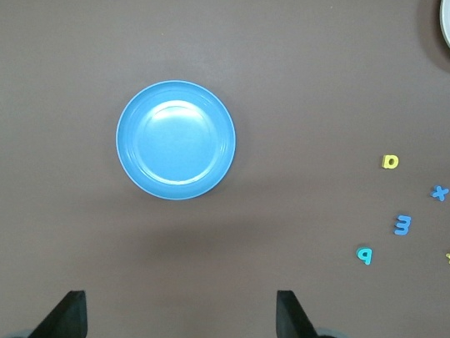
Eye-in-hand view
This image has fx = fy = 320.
| side shift to align with the blue plate at pixel (176, 139) | 3.5 cm left |
| vertical gripper jog to the blue plate at pixel (176, 139) in wrist frame | 8.9 cm up |
| the blue plate at pixel (176, 139) ahead of fingertips along the gripper's pointing direction | 39.8 cm |
